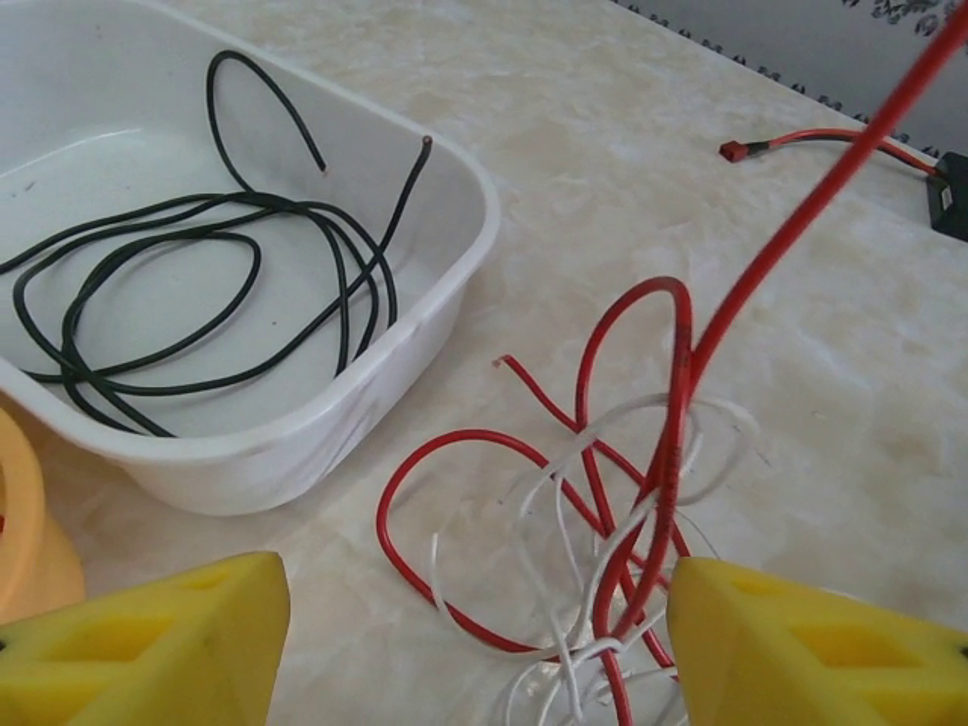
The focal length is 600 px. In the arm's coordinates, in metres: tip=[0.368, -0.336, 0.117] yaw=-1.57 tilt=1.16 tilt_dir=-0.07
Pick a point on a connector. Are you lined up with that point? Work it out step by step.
Connector: at (735, 152)
Where the gripper would land, going straight down: (424, 710)
Offset right in the picture ≈ 0.172 m
Offset up in the picture ≈ 0.306 m
Picture right, in the arm's axes = (cos(yaw), sin(yaw)) = (cos(-1.57), sin(-1.57)) = (0.001, -1.000)
Picture up, in the arm's axes = (-sin(yaw), cos(yaw)) = (1.000, 0.001)
Move = offset right * picture right + offset up * picture up = 0.172 * (0.001, -1.000) + 0.306 * (1.000, 0.001) = (0.306, -0.172) m
Goal = tip + move = (0.368, -0.336) + (0.306, -0.172) = (0.674, -0.508) m
Length of the move = sqrt(0.306^2 + (-0.172)^2) = 0.351 m
Lined up (within 0.02 m)? 0.351 >= 0.02, so no
